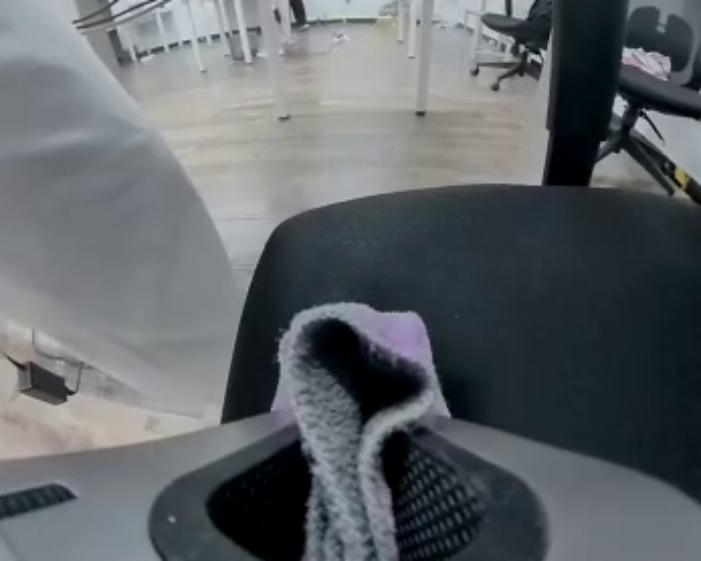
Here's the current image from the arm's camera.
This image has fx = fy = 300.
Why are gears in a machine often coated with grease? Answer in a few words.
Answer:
To reduce friction and wear
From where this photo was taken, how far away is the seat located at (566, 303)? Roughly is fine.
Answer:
136 mm.
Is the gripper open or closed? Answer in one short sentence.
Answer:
The gripper looks closed on a fuzzy grey and purple piece of fabric.
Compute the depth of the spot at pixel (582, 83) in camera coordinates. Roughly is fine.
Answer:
151 mm.
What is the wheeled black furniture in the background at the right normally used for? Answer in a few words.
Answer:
Sitting at a desk
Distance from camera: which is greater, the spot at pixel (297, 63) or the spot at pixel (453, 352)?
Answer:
The spot at pixel (297, 63).
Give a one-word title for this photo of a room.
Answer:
Workspace
